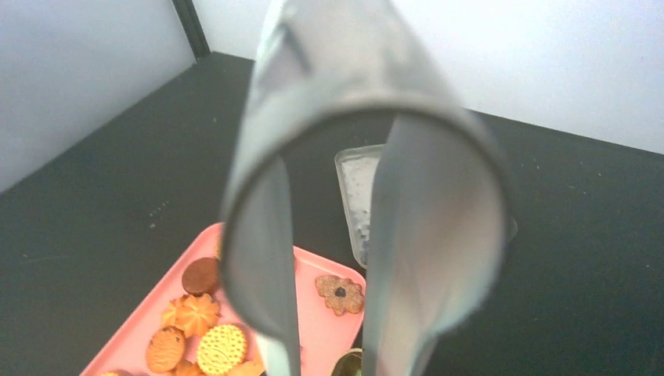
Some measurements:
Camera distance of the spot at (x=121, y=66)? Answer in a sentence.
Answer: That's 677 mm.
I'd like the distance from the camera to the spot at (x=362, y=132). Tell me briefly.
Answer: Somewhere near 531 mm.
Give me the range from the camera to the spot at (x=88, y=98). Tell me briefly.
Answer: 642 mm, roughly.
How far do you reckon the spot at (x=662, y=144) is from the spot at (x=315, y=202)? Answer in a sentence.
Answer: I'd say 486 mm.
Estimate the camera's range to the spot at (x=662, y=144). Tell me briefly.
Answer: 465 mm.
From the camera, how far is the spot at (x=315, y=202)? Answer in a sentence.
Answer: The spot at (x=315, y=202) sits about 444 mm away.
Estimate the real-world distance between the spot at (x=546, y=333) and the spot at (x=121, y=66). Answer in a sentence.
Answer: I'd say 813 mm.
